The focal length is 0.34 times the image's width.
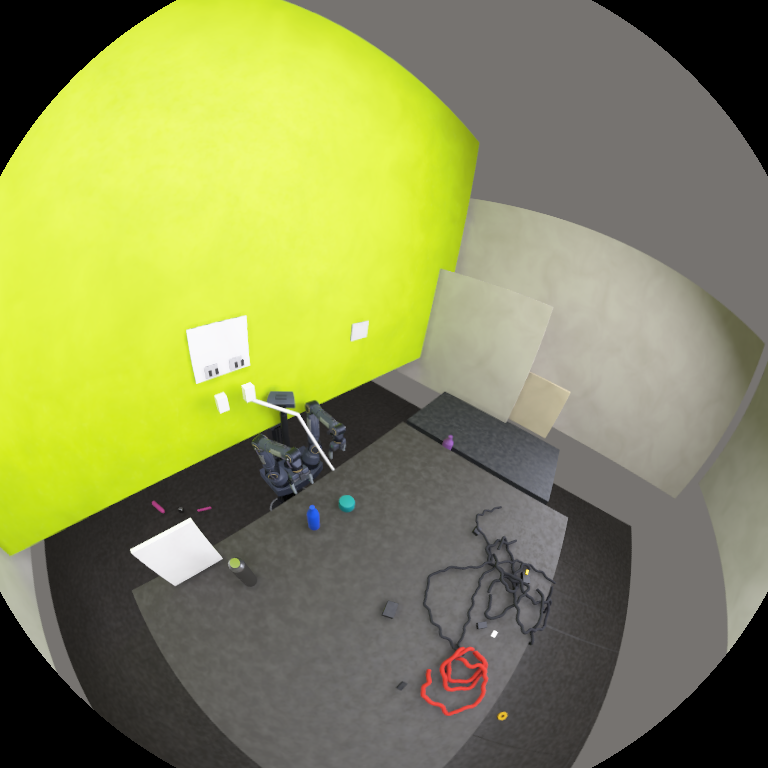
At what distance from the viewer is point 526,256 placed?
2352 mm

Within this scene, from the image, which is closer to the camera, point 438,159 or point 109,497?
point 109,497

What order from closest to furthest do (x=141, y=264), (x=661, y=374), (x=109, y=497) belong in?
(x=141, y=264) → (x=109, y=497) → (x=661, y=374)

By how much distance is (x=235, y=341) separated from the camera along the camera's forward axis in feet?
4.069

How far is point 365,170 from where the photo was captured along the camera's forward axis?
1.310m

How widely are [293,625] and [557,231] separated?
378.5 cm

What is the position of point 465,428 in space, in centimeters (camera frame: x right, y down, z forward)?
(80.8, 44.1, 249.9)

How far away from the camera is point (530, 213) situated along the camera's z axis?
6.968ft

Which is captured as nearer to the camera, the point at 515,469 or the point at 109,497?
the point at 109,497

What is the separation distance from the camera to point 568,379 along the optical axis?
8.132 feet

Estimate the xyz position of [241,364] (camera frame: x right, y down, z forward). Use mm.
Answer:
(-795, -109, 1319)

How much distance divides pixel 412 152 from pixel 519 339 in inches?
76.43

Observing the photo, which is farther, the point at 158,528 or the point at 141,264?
the point at 158,528

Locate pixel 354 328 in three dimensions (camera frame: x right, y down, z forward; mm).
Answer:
(-225, -424, 1970)

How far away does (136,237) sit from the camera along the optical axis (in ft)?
1.982

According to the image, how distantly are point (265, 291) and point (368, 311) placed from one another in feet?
3.029

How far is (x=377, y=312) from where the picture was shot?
6.955 feet

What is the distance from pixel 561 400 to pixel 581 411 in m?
0.547

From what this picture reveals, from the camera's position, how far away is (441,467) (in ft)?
6.512

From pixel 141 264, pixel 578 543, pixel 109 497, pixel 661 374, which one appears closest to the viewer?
pixel 141 264

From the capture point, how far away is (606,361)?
6.963 ft

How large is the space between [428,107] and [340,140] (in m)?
1.086

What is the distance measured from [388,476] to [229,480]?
2.077m
